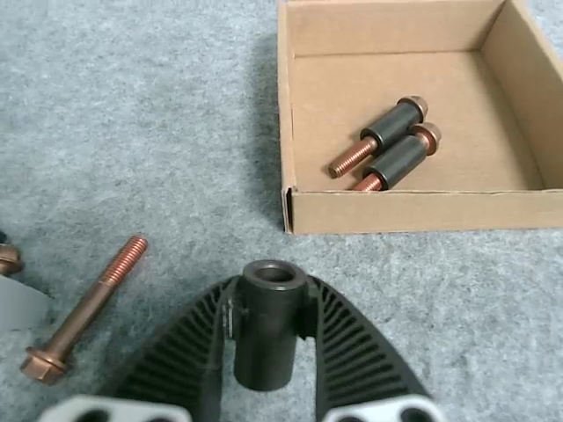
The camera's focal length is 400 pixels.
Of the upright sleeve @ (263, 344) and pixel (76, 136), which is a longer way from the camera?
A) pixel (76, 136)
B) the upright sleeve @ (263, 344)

A)

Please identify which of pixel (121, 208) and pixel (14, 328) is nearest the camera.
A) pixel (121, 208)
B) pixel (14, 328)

B)

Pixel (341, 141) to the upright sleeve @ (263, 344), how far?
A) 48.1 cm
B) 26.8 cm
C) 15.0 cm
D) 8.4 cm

C)

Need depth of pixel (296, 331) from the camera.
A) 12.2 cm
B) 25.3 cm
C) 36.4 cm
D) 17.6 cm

A)

